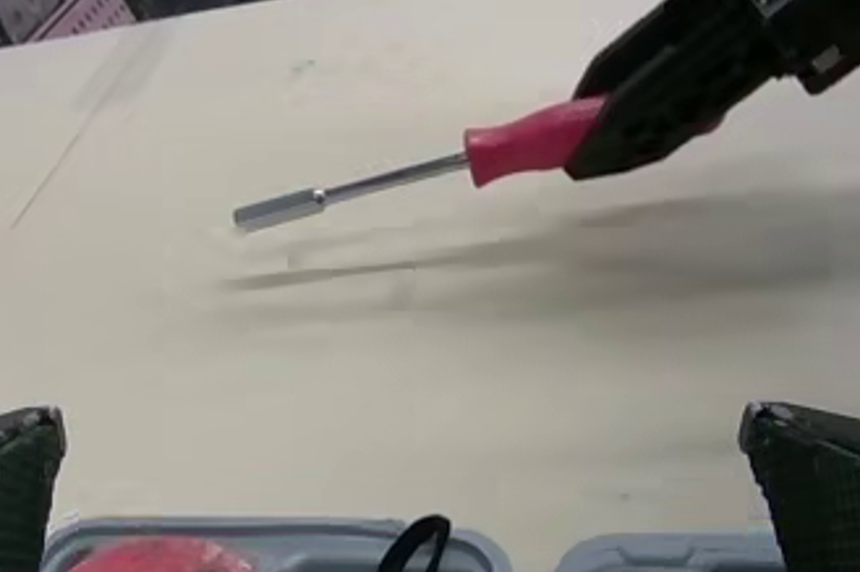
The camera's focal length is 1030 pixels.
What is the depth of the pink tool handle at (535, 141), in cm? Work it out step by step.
Actual span ≈ 4.1 cm
Opposite edges: (468, 158), (590, 128)
Span in the image = √((590 − 468)² + (158 − 128)²) = 126 px
Depth = focal length × actual span / span in the image = 1030 × 4.1 / 126 = 33.5 cm
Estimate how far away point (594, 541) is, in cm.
22.8
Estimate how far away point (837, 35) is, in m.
0.28
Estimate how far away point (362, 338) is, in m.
0.33
